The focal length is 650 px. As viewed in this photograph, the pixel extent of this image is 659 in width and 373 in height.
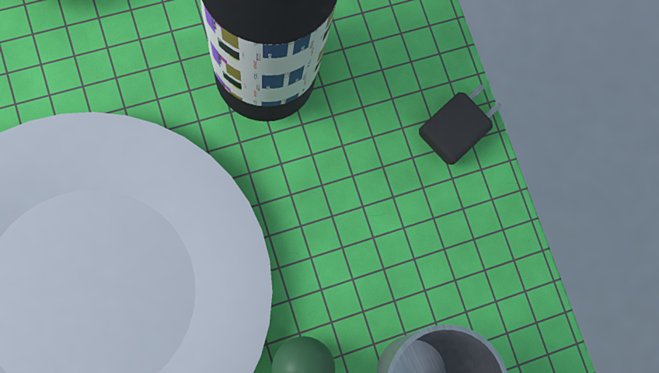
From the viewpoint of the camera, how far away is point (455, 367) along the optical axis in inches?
17.60

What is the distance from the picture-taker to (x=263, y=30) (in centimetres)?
31.9

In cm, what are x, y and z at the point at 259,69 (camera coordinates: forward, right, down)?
(37.4, -4.0, -6.7)

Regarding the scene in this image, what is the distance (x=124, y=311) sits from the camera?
446mm

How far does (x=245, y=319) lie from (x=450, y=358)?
14.4 centimetres

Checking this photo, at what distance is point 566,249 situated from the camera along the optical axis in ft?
4.872

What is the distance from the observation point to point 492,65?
1542 millimetres

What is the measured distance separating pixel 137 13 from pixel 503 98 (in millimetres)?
1185

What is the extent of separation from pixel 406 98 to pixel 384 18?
0.067m

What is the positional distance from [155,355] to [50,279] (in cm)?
8.8

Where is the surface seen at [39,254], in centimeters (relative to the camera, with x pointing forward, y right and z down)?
(44.6, -20.0, 4.7)

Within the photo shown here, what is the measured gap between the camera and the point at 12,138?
445mm

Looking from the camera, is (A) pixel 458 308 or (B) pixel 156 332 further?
(A) pixel 458 308

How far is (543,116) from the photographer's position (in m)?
1.534

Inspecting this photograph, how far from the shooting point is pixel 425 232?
48.3cm

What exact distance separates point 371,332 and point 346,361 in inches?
1.04

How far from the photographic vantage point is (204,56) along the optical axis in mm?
487

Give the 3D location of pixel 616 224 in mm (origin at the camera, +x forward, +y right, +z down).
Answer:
(1509, 669, 90)

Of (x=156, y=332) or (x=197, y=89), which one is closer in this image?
(x=156, y=332)

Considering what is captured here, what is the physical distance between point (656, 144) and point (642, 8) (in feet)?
1.133
